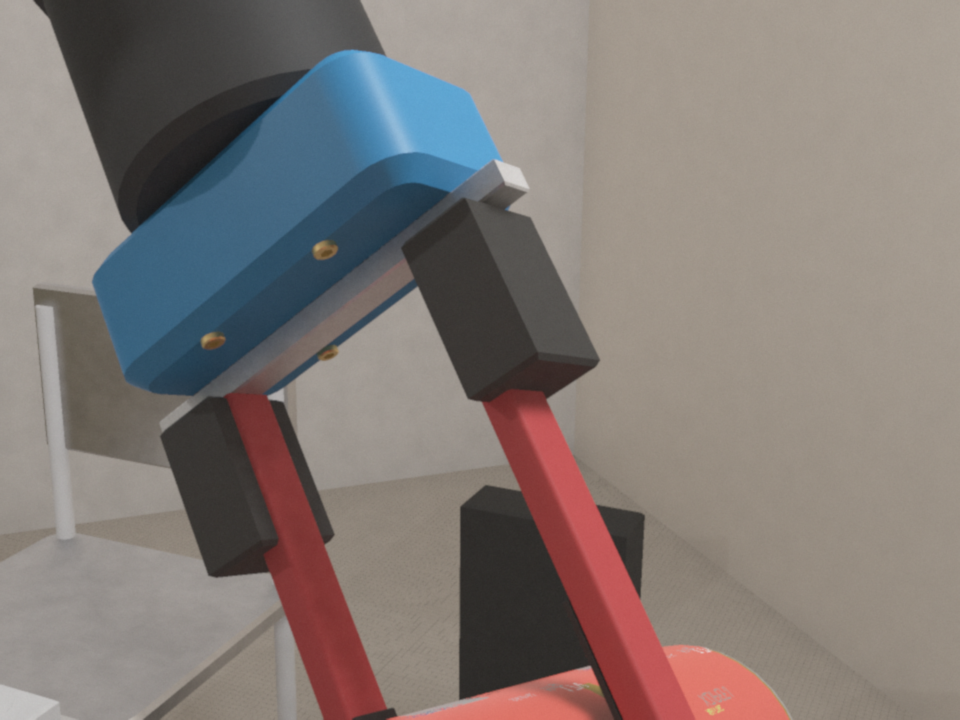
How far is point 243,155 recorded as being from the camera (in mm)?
254

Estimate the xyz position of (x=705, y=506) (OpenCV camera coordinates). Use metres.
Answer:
(0.517, 0.336, 2.949)

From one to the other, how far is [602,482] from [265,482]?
3159mm

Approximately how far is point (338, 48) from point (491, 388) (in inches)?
3.19

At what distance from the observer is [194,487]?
273mm

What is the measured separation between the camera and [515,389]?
23.7cm

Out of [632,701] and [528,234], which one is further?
[528,234]

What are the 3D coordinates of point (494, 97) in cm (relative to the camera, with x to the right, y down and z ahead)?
(3.6, -65.4, 320.7)

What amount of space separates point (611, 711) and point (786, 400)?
97.03 inches

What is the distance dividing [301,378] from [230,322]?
2.984m

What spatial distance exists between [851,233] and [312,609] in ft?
7.360

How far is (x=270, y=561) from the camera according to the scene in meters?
0.266

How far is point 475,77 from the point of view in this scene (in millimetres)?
3174

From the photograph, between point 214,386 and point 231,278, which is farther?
point 214,386

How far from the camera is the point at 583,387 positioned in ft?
11.431

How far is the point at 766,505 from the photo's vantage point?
271.6 cm

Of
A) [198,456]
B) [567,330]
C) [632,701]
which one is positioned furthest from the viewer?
[198,456]

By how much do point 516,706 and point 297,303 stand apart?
96mm

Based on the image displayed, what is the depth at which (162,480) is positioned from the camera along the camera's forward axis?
10.349 ft

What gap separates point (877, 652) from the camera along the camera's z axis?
95.17 inches

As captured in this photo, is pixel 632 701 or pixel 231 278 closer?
pixel 632 701

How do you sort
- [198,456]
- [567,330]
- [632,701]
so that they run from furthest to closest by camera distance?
[198,456], [567,330], [632,701]

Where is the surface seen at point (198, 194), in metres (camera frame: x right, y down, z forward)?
(-0.057, -0.033, 0.260)
